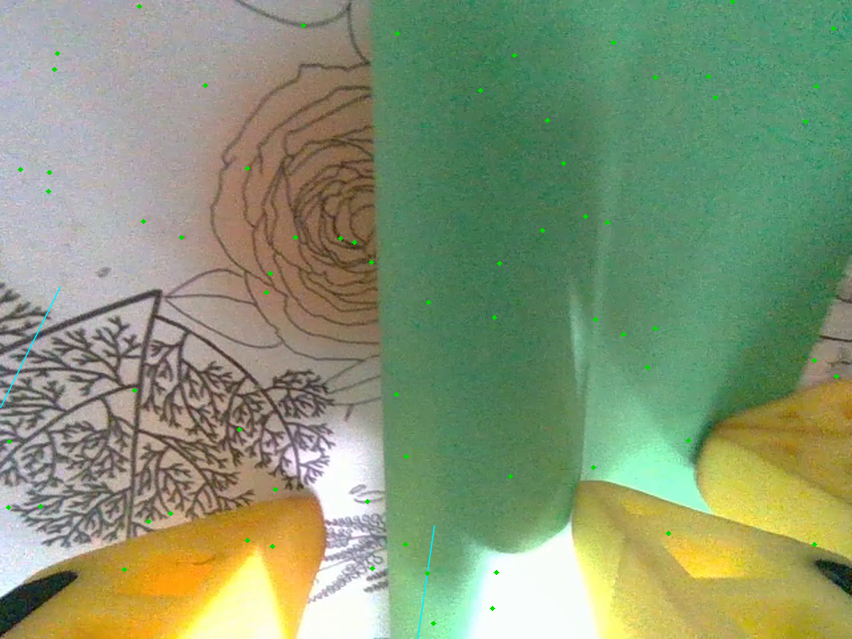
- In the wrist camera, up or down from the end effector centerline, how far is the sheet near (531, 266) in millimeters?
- Up 46mm.
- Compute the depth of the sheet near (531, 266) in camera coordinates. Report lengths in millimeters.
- 76mm.
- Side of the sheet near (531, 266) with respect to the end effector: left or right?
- Right.
